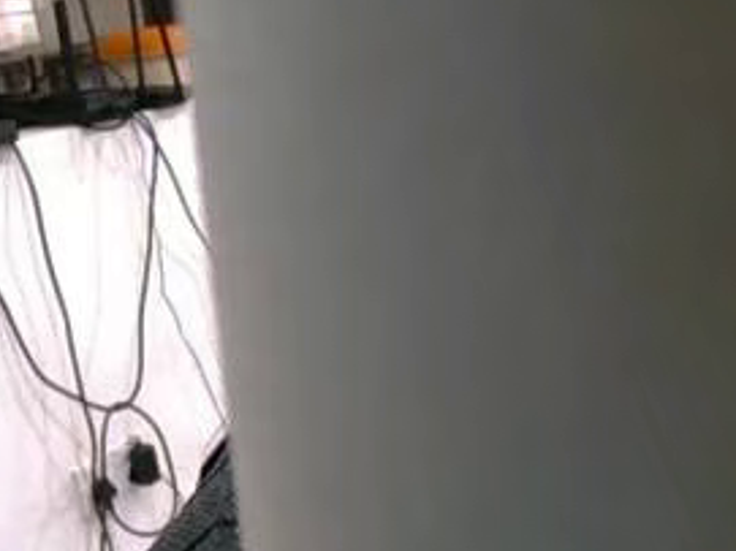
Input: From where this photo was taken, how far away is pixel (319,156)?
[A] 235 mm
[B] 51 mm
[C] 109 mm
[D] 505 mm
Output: B
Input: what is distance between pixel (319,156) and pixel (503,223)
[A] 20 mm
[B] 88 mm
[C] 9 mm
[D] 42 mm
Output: C
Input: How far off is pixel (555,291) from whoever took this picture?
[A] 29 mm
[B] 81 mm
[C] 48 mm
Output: C
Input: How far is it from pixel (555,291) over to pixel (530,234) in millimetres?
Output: 3 mm
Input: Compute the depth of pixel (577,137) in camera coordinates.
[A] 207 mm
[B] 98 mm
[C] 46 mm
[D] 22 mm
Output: C
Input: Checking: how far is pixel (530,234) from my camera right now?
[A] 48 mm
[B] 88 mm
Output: A
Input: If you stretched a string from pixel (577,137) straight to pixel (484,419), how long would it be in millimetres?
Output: 14 mm
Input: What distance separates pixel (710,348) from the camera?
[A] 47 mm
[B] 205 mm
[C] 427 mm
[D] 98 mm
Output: A
